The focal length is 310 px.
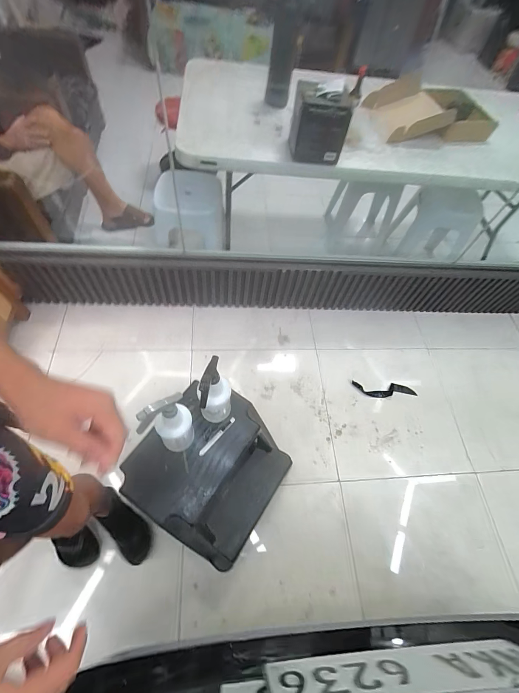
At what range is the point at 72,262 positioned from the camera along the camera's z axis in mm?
1236

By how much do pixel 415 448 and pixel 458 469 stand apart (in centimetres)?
18.5

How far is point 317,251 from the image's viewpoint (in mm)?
1861

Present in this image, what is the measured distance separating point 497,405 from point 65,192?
2.410 meters

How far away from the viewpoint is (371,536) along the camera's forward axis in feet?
3.681

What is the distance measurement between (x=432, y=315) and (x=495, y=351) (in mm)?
378

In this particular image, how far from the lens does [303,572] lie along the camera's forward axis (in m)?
1.060

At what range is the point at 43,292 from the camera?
4.608 ft

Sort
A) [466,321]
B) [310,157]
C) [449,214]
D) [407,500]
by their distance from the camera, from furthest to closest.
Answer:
[466,321] > [449,214] > [407,500] > [310,157]

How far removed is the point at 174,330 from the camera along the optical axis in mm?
1486

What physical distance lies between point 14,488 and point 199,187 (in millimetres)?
1309

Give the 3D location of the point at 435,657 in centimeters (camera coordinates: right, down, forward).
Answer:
(25.3, 44.7, 43.9)

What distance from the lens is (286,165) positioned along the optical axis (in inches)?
41.64

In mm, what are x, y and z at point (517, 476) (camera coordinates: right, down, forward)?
(1164, 588, 1379)

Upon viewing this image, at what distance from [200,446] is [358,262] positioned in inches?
41.32

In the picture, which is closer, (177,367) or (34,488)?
(34,488)

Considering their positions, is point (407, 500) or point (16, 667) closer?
point (16, 667)

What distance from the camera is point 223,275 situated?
1.354m

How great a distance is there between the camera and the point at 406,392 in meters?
1.450

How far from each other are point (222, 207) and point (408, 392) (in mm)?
1241

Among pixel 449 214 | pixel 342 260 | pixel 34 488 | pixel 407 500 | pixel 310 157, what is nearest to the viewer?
pixel 34 488

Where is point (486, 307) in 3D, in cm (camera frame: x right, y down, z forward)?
(125.8, -21.5, 168.9)

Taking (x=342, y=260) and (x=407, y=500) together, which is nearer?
(x=407, y=500)
